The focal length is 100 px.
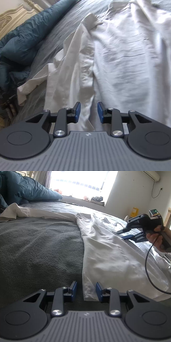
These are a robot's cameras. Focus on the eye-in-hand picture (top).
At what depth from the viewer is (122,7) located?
0.270m

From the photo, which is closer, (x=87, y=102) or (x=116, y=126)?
(x=116, y=126)

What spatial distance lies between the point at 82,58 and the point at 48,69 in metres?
0.152

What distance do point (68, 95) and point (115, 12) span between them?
341 millimetres

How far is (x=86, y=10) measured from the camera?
0.504 m

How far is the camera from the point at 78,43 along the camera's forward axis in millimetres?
280

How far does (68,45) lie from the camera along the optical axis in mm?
345

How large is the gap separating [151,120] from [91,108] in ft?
0.380

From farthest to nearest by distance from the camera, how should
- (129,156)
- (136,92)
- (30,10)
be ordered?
(30,10) → (136,92) → (129,156)

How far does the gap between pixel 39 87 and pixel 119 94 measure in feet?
1.150

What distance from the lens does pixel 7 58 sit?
1.977 feet

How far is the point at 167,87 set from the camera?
3.75 inches

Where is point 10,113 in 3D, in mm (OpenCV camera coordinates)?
(-544, 211, 535)

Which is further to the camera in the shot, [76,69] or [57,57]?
[57,57]

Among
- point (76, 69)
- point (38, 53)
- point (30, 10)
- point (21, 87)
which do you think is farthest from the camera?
point (30, 10)

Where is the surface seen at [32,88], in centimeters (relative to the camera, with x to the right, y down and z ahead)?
(-26.4, 1.5, 43.6)

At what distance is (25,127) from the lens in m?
0.059

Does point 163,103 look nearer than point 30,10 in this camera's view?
Yes

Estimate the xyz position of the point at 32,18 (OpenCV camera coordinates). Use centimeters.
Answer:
(-57.8, -70.8, 75.0)

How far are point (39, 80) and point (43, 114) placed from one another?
0.353 m

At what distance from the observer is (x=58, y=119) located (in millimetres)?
76

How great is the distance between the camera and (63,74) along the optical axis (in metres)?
0.251

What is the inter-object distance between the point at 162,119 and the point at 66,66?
0.231 meters
